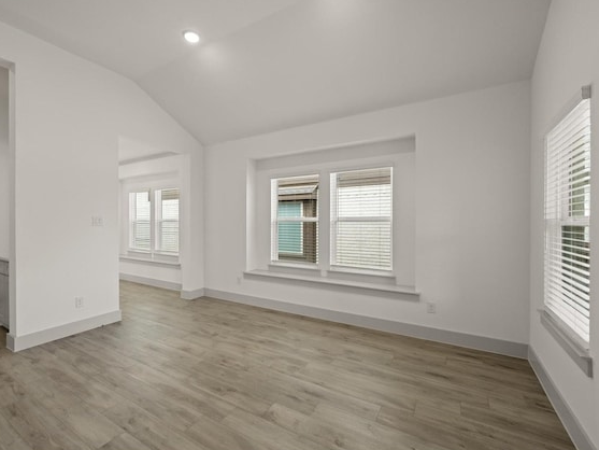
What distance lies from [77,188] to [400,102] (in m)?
3.93

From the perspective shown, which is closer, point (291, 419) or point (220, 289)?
point (291, 419)

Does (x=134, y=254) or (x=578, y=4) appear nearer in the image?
(x=578, y=4)

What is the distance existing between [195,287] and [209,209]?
137 cm

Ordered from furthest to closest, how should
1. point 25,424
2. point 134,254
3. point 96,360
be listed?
point 134,254, point 96,360, point 25,424

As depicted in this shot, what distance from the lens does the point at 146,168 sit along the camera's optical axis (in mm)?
6092

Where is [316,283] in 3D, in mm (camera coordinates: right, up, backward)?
(230, -810, -4218)

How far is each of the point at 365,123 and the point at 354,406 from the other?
306cm

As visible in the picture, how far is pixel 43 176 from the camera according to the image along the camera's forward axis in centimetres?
321

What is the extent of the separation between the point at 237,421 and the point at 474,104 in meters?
3.56

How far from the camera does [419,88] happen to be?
10.9 feet

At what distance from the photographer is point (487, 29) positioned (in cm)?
264

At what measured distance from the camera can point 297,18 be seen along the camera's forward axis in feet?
9.47

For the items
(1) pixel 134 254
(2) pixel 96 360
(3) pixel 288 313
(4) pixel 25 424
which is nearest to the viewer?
(4) pixel 25 424

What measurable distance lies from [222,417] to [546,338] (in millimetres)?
2520

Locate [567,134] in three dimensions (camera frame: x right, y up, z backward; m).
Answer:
(1.86, 0.63, -2.20)

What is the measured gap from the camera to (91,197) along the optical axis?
12.0ft

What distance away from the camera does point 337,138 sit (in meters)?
4.02

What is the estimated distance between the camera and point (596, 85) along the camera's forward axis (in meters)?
1.68

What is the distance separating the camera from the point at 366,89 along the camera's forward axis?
348cm

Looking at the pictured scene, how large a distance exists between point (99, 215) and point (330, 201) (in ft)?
9.99

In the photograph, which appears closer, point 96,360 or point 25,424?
point 25,424

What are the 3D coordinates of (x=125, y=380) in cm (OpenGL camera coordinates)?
(-144, -128, -245)
